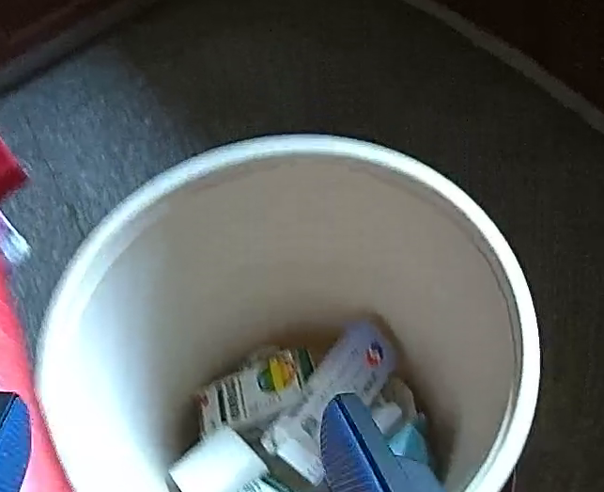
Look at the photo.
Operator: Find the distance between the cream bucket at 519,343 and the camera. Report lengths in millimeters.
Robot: 279 millimeters.
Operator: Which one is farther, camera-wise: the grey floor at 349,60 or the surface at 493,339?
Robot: The grey floor at 349,60.
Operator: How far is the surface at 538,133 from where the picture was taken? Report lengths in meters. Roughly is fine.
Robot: 0.94 meters.
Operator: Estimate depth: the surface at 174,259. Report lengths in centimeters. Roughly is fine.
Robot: 39 centimeters.
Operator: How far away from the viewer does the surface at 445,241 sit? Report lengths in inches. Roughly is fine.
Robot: 14 inches.
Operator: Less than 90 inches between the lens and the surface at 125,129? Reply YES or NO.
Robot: YES.
